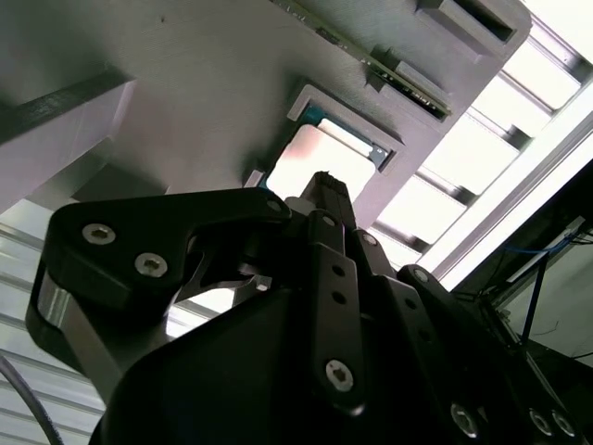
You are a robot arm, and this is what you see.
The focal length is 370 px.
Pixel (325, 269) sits 9.2 cm from the camera.
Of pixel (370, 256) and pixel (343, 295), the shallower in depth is pixel (343, 295).
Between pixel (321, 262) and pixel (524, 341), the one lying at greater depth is pixel (524, 341).
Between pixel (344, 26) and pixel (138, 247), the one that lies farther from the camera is pixel (344, 26).
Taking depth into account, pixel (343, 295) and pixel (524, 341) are 118.4 cm apart.
